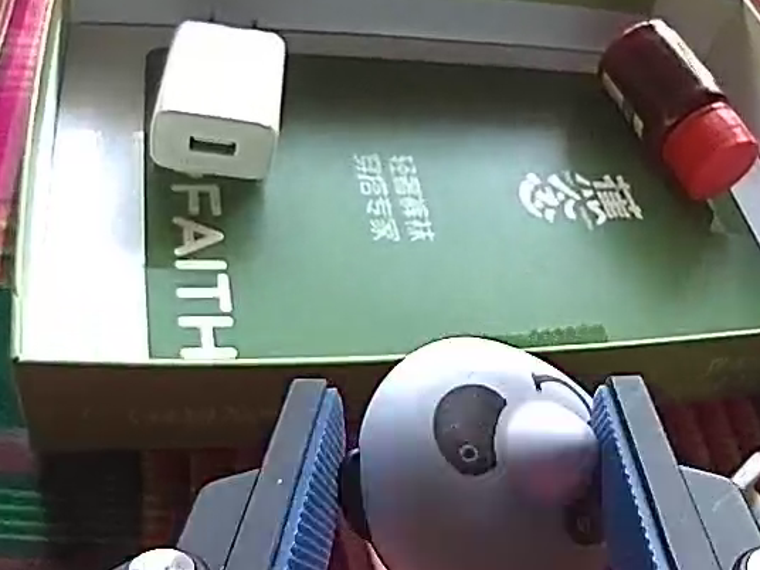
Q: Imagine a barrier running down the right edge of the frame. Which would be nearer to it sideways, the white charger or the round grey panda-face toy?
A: the round grey panda-face toy
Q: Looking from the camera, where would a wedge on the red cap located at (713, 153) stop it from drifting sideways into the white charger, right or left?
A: left
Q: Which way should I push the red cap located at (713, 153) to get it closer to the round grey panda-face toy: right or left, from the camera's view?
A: left
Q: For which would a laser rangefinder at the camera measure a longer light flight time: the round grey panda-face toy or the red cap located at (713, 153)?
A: the red cap
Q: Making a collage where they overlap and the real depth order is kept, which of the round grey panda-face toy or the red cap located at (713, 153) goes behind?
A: the red cap
